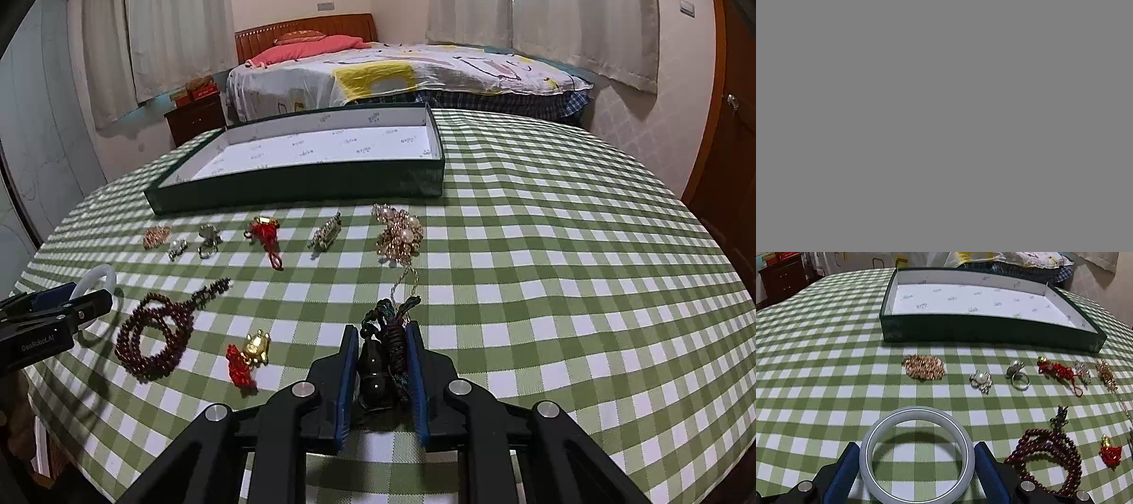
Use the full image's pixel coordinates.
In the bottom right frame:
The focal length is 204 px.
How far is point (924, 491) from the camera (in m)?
0.12
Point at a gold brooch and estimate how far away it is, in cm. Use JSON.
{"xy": [925, 367], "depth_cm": 19.4}
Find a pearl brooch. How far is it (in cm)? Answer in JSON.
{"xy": [981, 380], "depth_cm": 17.9}
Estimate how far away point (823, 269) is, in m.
1.37
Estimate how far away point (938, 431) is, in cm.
15.1
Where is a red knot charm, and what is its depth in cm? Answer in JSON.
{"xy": [1061, 373], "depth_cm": 17.8}
